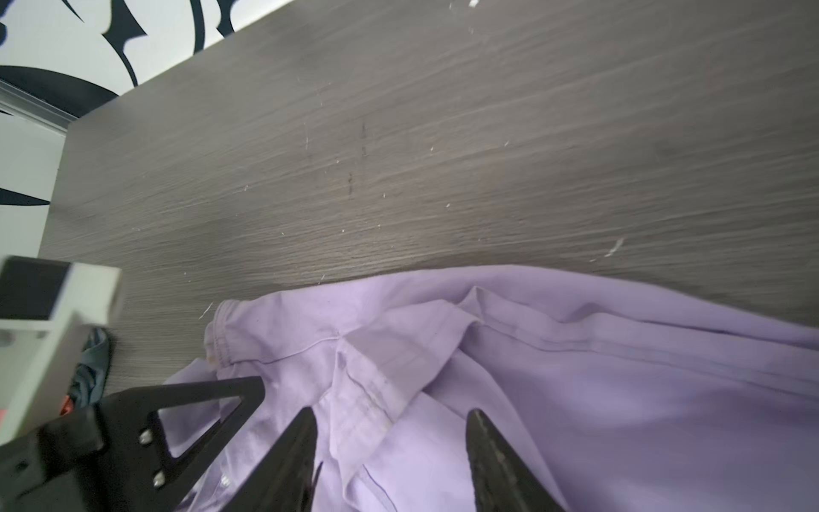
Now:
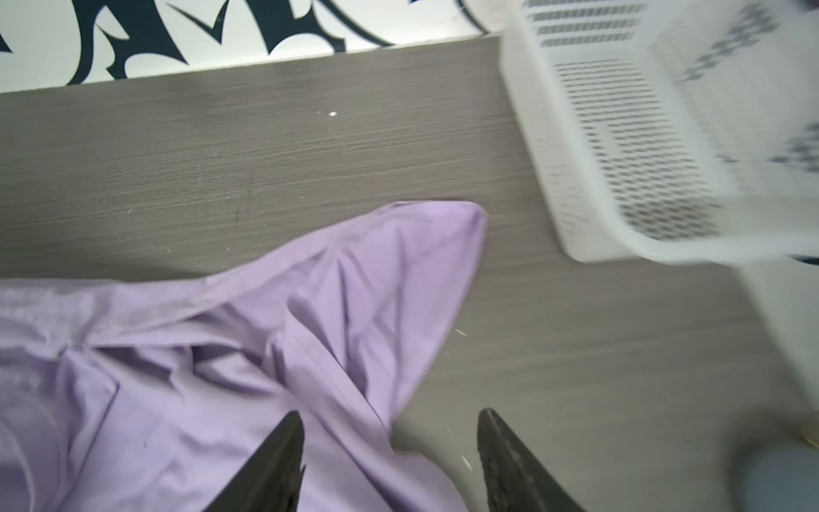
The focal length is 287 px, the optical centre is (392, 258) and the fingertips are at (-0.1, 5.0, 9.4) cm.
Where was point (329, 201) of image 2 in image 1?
[473, 149]
